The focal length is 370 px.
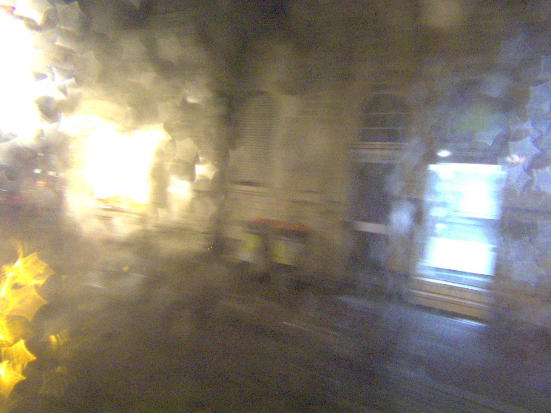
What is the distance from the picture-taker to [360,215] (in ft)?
23.3

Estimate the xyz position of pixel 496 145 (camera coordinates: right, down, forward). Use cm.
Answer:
(363, -97, 588)

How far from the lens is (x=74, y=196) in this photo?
1013cm

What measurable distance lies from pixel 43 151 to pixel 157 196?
11.4 meters

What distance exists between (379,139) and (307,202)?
71.6 inches

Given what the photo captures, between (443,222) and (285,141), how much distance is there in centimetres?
350

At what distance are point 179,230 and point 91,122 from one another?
115 inches

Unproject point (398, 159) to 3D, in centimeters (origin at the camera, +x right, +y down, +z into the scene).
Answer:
(228, -84, 675)

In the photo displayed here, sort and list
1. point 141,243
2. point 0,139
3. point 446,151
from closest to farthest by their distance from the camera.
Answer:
1. point 446,151
2. point 141,243
3. point 0,139

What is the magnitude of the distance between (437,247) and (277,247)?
12.8 ft

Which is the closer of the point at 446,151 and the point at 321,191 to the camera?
the point at 446,151

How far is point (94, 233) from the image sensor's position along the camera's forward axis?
9862mm

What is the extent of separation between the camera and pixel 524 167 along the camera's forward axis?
18.0 feet

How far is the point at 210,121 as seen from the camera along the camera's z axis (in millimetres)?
8732

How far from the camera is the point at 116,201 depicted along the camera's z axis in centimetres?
999

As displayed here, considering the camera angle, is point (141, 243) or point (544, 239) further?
point (141, 243)

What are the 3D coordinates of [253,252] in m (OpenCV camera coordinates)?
(-0.38, 0.79, 6.64)

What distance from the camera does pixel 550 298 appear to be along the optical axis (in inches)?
201

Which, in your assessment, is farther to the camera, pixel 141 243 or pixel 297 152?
pixel 141 243

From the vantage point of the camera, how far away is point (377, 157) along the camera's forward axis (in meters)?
6.98

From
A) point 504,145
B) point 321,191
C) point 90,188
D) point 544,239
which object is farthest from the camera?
point 90,188

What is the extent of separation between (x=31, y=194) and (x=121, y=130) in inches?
469

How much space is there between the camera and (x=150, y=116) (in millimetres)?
9481
